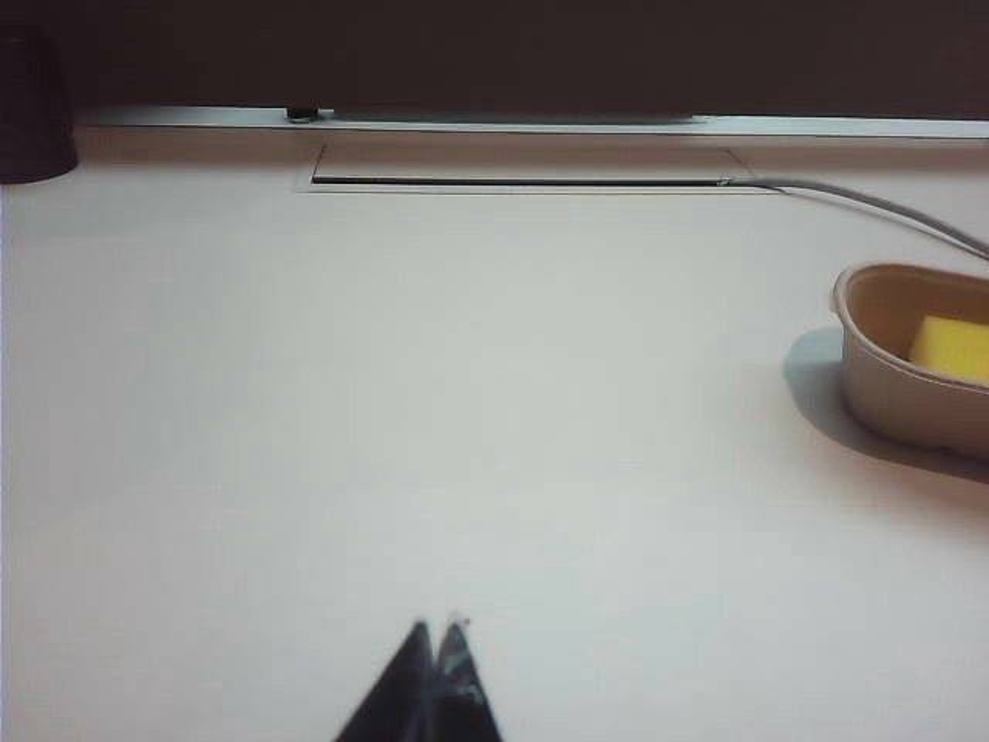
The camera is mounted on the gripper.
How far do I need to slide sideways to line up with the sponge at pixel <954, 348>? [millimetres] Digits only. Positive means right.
214
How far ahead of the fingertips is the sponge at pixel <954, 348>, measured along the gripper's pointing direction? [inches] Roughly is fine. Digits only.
9
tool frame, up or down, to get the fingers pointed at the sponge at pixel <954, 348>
down
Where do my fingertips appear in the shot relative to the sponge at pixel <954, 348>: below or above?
below
